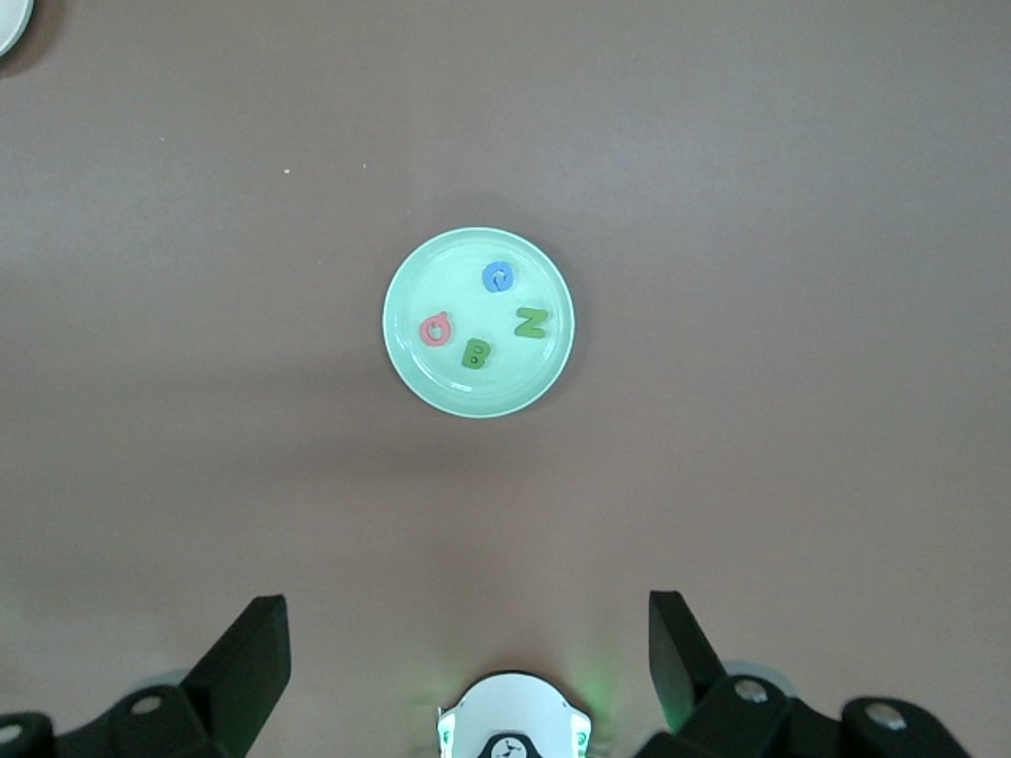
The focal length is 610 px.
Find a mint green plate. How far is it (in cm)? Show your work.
Location: (479, 319)
Endpoints: (411, 255), (546, 390)
Span in the image = sqrt((546 - 411)^2 + (390 - 255)^2) = 191 px
True span: about 19.8 cm
Depth = focal length * true span / span in the image = 610 * 19.8 / 191 = 63.2 cm
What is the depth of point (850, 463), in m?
0.67
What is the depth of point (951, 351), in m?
0.64
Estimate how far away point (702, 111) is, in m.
0.61
